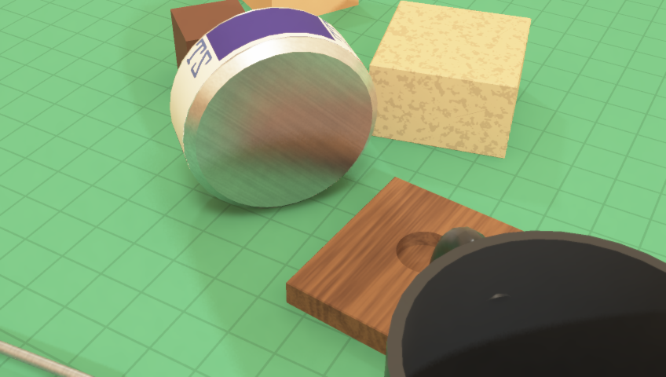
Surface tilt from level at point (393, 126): 90°
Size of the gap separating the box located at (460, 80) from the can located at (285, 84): 0.6 in
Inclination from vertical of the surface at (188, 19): 90°
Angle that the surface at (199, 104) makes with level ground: 69°
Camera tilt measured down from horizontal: 39°
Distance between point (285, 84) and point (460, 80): 3.7 in
